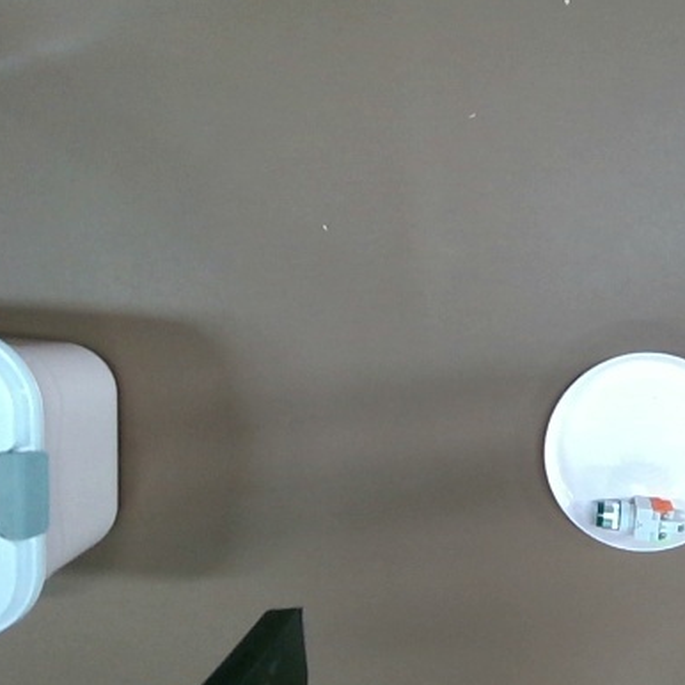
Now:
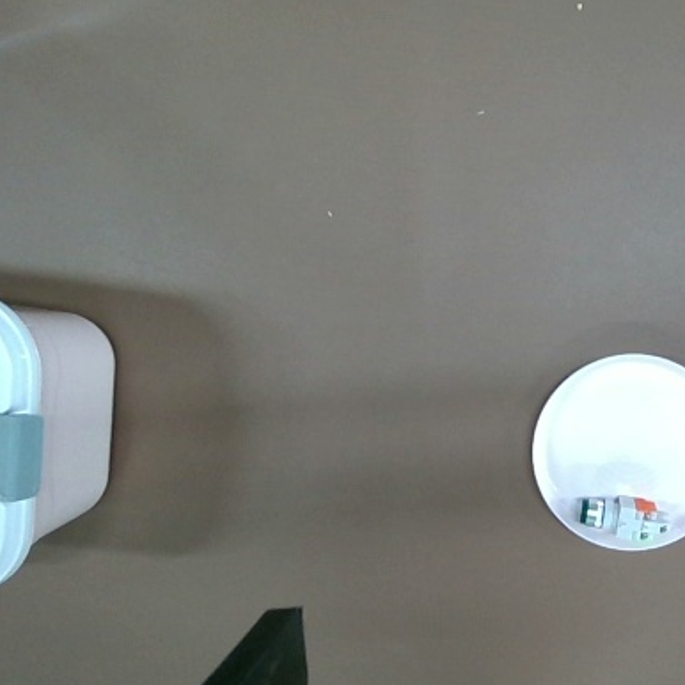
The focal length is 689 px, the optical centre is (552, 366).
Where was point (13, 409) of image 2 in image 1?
[16, 446]
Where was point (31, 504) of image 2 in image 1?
[41, 541]
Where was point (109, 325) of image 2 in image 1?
[109, 353]
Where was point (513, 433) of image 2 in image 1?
[524, 439]
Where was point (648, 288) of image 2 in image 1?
[652, 285]
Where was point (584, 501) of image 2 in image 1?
[599, 503]
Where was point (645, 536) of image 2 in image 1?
[662, 536]
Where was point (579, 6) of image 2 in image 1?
[566, 1]
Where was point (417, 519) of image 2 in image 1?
[432, 530]
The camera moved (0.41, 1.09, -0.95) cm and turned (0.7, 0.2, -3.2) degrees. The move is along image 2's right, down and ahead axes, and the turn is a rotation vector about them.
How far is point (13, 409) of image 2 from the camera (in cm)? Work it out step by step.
Match in image 1: (16, 446)
Lens distortion: too large to triangulate
Estimated depth ≈ 50.3 cm
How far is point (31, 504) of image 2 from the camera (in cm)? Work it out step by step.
Match in image 1: (41, 541)
Lens distortion: too large to triangulate
Estimated depth ≈ 52.1 cm
